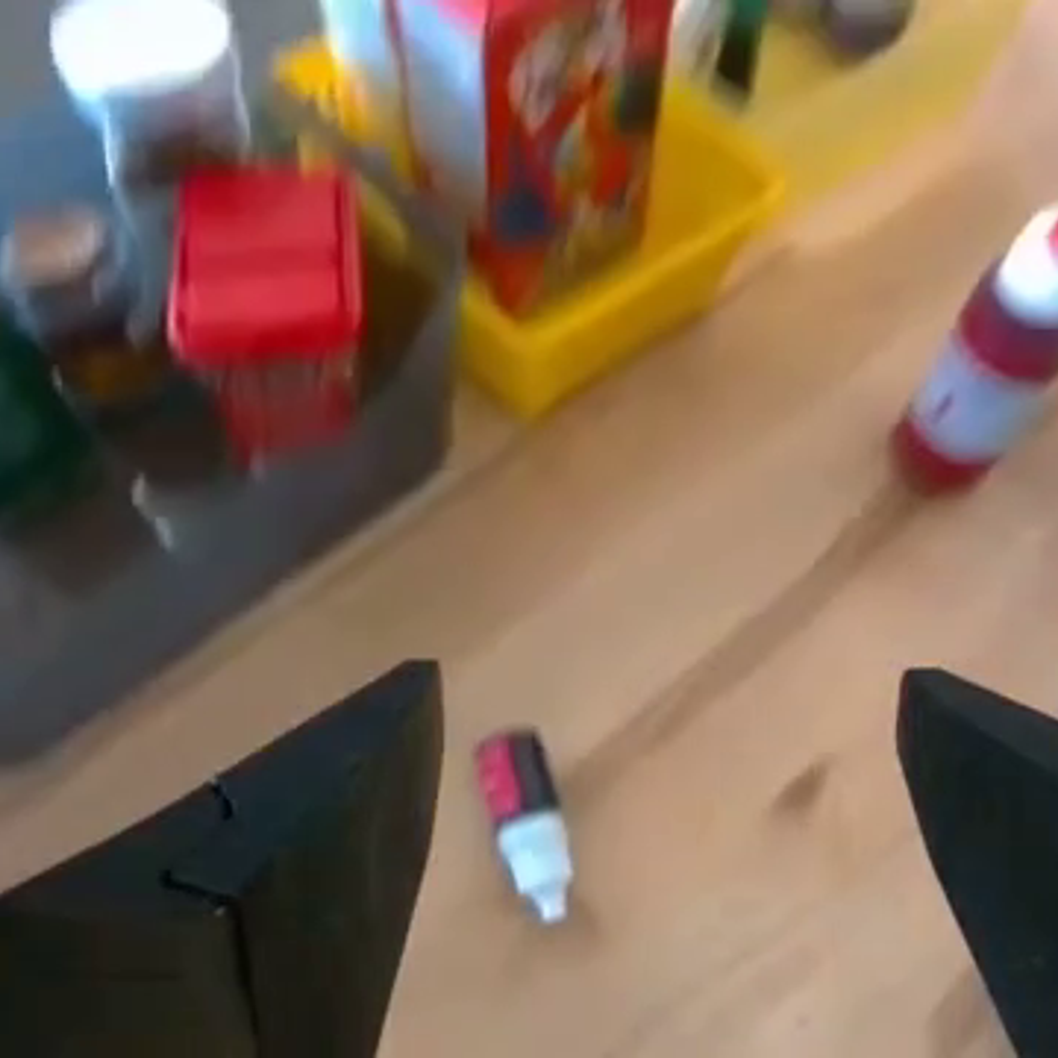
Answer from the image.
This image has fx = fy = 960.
Q: Longest visible extent of the tiny red-capped bottle? Roughly is fine.
A: 5 centimetres
Q: The tiny red-capped bottle width? Roughly is fine.
A: 2 centimetres
